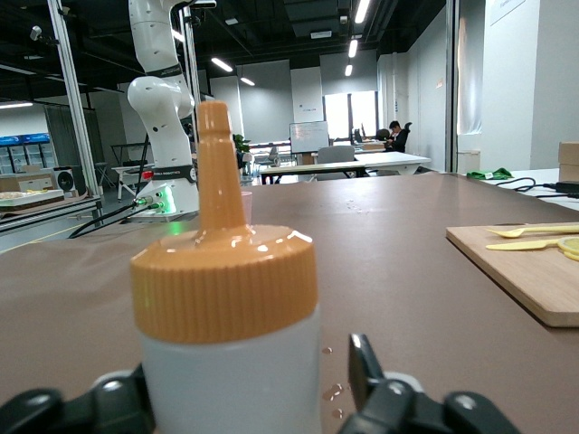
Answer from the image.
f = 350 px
- Of the two, the surface at (504, 214) and the bottle at (232, 344), which is closest to the camera?
- The bottle at (232, 344).
- I'm trying to tell which is farther from the camera, the surface at (173, 333) or the surface at (395, 274).
- The surface at (395, 274).
- Tell me how far into the scene the surface at (413, 281) sits, measured from the camera.
- Approximately 45.6 centimetres.
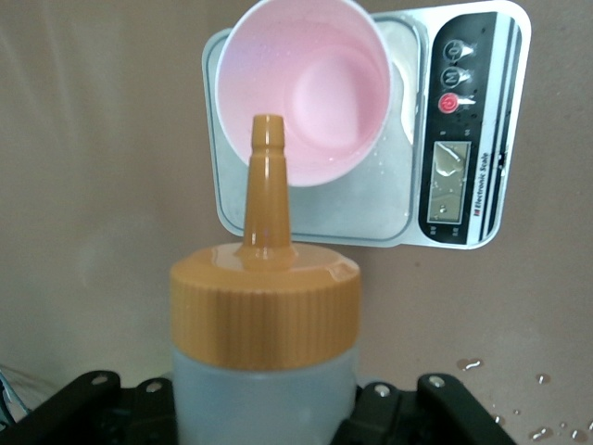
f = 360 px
- Of the two, the squeeze bottle at (266, 316) and the scale at (394, 185), which is closest to the camera?
- The squeeze bottle.
- I'm trying to tell which is farther from the camera, the surface at (72, 283) or the surface at (163, 385).
- The surface at (72, 283).
- Tell me how far into the scene the surface at (567, 139) sits, measured from the camera.
- Approximately 22.4 centimetres.
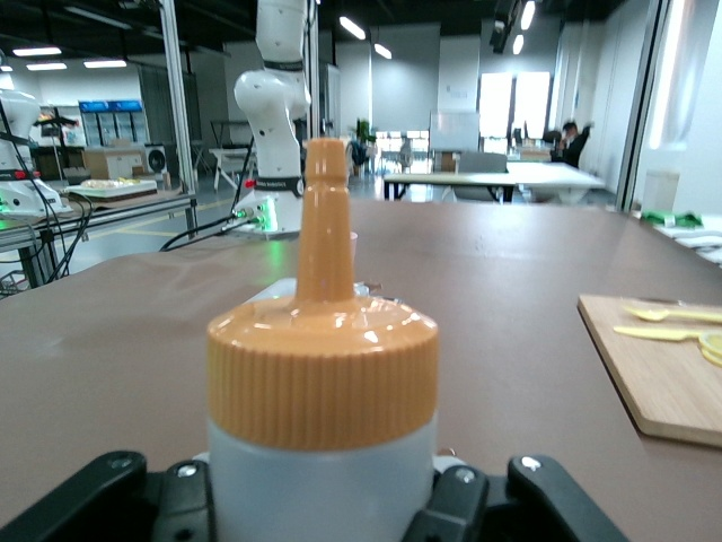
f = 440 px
- Of the two, the surface at (113, 446) and the bottle at (324, 361), which is closest to the camera?
- The bottle at (324, 361).
- I'm trying to tell which is farther from the camera, the surface at (430, 244) or the surface at (45, 188).
- The surface at (45, 188).
- Tell me how far into the scene the surface at (528, 494) sits, measured from the camera.
- Approximately 9.6 centimetres.
